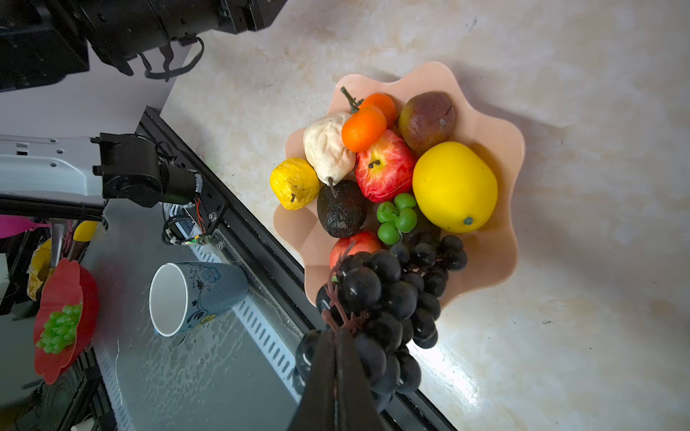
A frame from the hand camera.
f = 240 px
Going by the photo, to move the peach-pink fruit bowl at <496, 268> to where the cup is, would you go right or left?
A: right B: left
B: left
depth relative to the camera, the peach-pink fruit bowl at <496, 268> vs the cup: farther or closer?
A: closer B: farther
A: closer
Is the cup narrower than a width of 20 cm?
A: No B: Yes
B: Yes
